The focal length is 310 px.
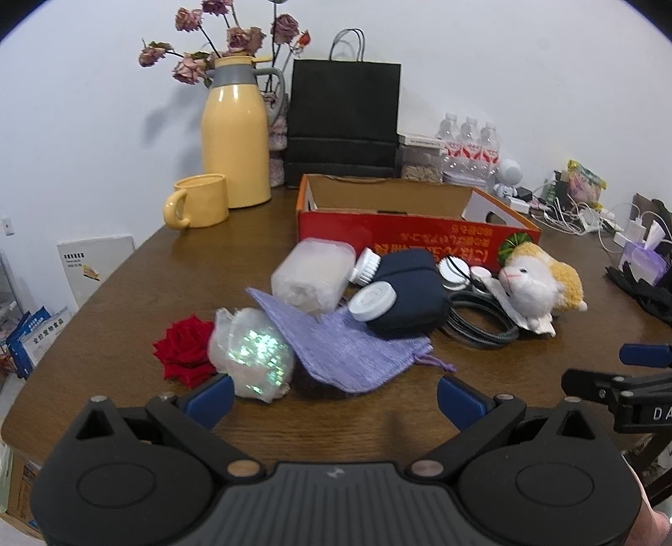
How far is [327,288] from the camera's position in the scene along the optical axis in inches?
11.01

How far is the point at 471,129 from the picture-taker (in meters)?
0.70

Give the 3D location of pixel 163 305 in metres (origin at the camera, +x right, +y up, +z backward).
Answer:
(-0.187, -0.002, -0.298)

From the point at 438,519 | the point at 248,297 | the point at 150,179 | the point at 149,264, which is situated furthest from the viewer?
the point at 150,179

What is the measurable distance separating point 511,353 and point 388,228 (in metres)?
0.19

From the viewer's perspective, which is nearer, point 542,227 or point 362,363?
point 362,363

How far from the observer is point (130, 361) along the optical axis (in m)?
0.23

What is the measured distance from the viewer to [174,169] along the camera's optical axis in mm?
761

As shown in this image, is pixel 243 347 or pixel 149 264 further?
pixel 149 264

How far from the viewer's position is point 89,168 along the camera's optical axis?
714mm

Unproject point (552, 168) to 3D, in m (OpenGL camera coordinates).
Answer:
(0.698, 0.437, -0.761)

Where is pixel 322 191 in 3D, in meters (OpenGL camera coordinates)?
(-0.026, 0.198, -0.529)

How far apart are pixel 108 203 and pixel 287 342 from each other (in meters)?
1.01

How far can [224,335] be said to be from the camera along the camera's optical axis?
18.0cm

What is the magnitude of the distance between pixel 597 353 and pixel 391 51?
0.80 metres

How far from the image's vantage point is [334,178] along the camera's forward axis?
518 mm

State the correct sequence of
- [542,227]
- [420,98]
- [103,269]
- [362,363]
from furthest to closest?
[103,269] → [420,98] → [542,227] → [362,363]

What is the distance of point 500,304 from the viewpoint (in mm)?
305

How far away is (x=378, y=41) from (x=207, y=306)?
772mm

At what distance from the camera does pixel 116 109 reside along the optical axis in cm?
62.6

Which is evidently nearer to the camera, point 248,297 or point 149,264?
point 248,297

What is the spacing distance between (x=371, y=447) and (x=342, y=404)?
3.9cm

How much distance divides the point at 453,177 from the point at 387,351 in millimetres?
609
